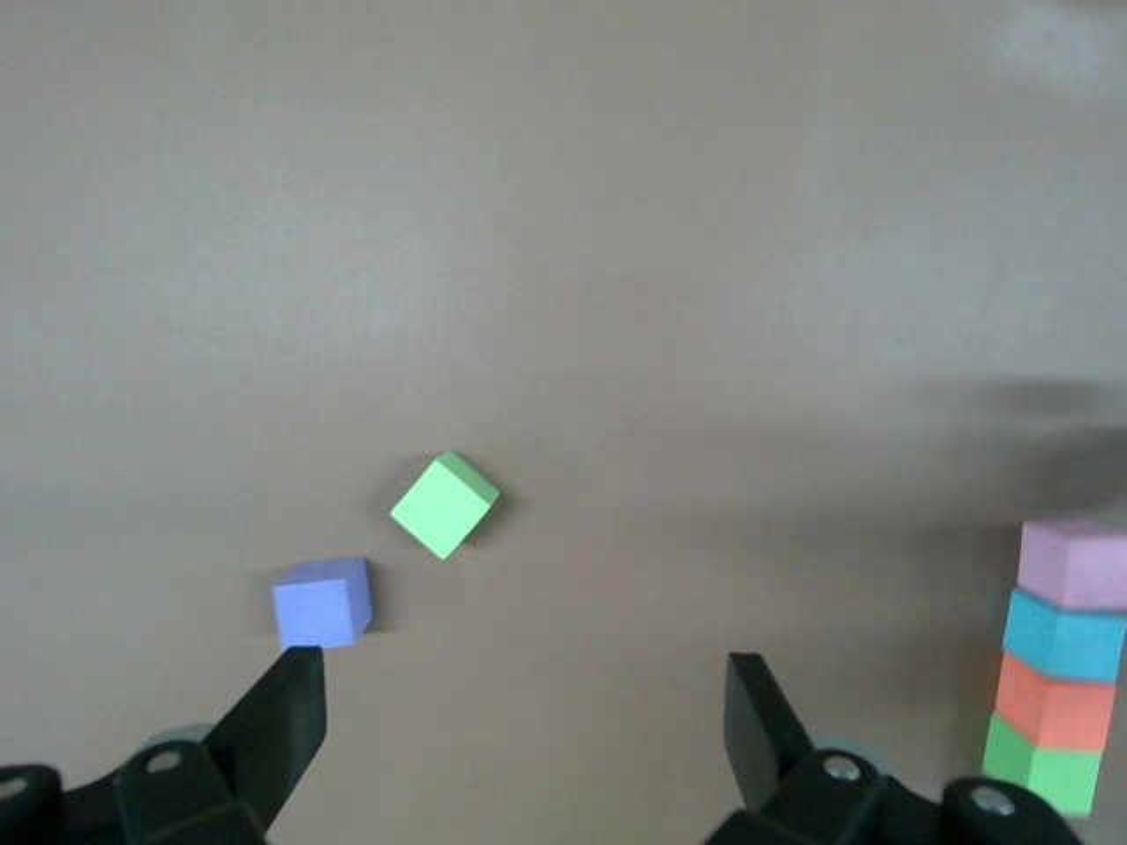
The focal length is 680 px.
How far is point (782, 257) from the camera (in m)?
0.596
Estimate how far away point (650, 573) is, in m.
0.632
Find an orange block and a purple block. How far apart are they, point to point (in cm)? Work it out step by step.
Orange block: pixel (1059, 713), depth ≈ 58.7 cm
Purple block: pixel (323, 599), depth ≈ 57.1 cm
Difference in the image plane ≈ 64.1 cm
Depth difference = 58.7 - 57.1 = 1.6 cm
Total distance = √(difference in the image plane² + depth difference²) = √(64.1² + 1.6²) = 64.1 cm
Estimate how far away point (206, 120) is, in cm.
57.4
